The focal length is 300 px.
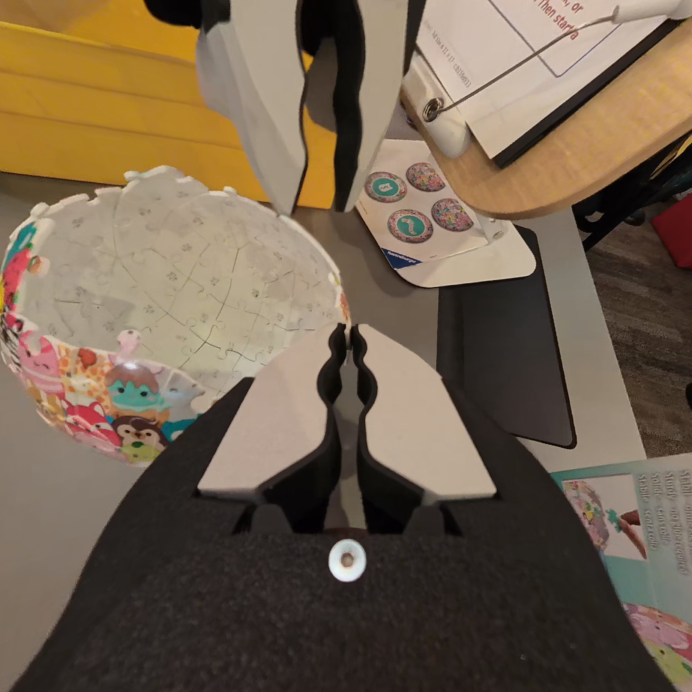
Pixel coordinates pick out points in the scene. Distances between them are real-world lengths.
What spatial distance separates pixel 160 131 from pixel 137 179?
135mm

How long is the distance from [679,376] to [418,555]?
183.3cm

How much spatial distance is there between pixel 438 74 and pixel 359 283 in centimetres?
14.2

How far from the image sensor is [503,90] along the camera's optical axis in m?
0.15

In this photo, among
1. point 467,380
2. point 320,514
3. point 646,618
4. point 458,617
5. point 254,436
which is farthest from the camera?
point 467,380

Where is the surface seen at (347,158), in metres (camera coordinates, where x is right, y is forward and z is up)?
(0.001, 0.132, 0.081)

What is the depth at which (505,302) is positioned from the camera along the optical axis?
11.42 inches

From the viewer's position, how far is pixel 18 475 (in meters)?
0.16

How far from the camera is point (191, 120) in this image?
21.4 centimetres

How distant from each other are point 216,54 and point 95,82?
6.53 inches

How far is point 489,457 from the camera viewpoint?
0.07 m

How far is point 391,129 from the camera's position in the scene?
397 mm

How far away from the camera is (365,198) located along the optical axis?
0.31 meters

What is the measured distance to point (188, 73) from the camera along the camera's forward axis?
189mm

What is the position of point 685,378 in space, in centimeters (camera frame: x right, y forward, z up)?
(143.0, 124.2, -14.0)

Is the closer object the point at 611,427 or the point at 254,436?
the point at 254,436

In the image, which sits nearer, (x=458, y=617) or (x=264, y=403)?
(x=458, y=617)

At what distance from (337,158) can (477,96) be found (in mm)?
84

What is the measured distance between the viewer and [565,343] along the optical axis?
0.28 meters

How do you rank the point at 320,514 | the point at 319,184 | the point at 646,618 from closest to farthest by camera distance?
the point at 646,618, the point at 320,514, the point at 319,184

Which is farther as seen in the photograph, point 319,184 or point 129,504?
point 319,184

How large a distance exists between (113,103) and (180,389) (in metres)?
0.23

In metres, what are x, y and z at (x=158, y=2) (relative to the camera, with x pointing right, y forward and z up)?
(-0.061, 0.101, 0.111)
